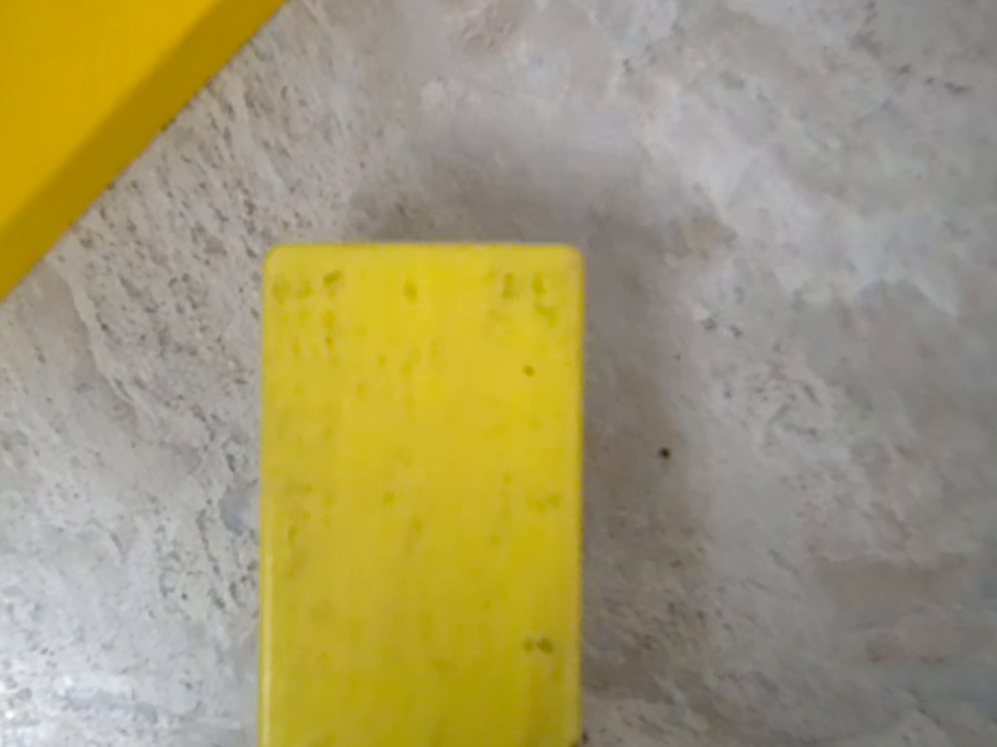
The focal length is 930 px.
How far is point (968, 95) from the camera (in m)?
0.114
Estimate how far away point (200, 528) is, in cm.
11.8
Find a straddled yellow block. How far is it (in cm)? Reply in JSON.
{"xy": [424, 346], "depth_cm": 8.4}
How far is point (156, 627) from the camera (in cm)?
11.7
